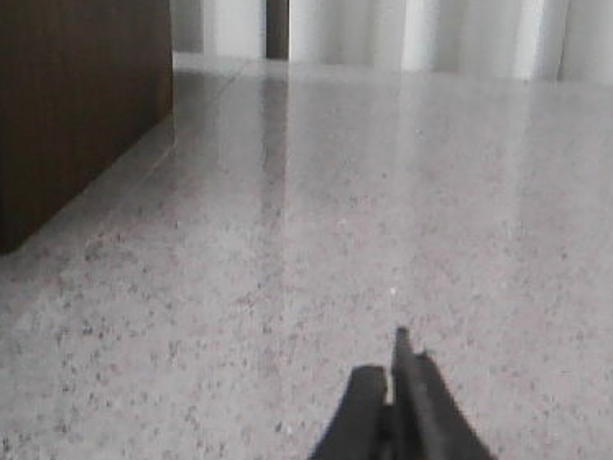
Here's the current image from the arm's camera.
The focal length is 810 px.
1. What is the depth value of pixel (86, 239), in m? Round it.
0.40 metres
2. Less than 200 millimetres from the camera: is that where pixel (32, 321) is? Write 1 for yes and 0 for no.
0
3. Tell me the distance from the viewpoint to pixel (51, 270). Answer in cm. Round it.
38 centimetres
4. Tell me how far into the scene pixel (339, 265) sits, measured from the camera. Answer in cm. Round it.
39 centimetres
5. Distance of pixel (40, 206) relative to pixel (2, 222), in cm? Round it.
3 centimetres
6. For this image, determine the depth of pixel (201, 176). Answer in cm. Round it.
49 centimetres
